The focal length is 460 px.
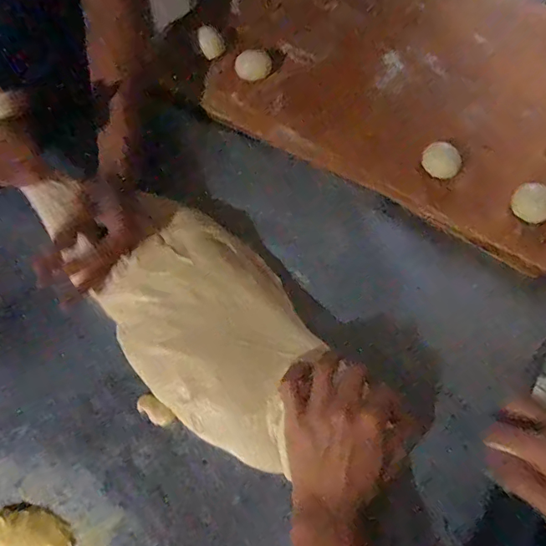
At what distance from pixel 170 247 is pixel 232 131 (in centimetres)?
20.6

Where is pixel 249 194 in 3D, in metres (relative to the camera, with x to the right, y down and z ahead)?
(-0.029, -0.096, 0.572)

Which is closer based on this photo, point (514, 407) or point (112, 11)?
point (514, 407)

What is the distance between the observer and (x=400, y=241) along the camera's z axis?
1.793ft

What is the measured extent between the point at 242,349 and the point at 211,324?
4.0 cm

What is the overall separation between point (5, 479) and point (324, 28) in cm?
65.7

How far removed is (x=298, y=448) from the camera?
0.386m

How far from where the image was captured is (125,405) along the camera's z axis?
452 millimetres

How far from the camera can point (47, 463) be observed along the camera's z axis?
0.427 m

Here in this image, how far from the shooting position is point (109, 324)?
49.6 centimetres

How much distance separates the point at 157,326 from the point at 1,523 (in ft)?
0.687

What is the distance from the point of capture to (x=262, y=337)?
45.1 cm

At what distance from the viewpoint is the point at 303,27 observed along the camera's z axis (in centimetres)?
64.8

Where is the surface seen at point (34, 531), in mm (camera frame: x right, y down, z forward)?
(-203, 221, 395)

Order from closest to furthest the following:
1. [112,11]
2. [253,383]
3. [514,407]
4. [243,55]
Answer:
[514,407] < [253,383] < [112,11] < [243,55]

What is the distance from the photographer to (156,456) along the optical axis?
0.433 metres

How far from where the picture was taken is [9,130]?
50.0 cm

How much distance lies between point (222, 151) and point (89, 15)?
215 millimetres

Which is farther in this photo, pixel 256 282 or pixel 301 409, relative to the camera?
pixel 256 282

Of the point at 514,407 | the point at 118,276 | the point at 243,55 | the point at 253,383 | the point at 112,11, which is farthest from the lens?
the point at 243,55

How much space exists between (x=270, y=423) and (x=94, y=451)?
169 mm

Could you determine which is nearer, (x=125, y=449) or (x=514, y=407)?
(x=514, y=407)

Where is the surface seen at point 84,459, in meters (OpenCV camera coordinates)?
(-0.175, 0.173, 0.430)
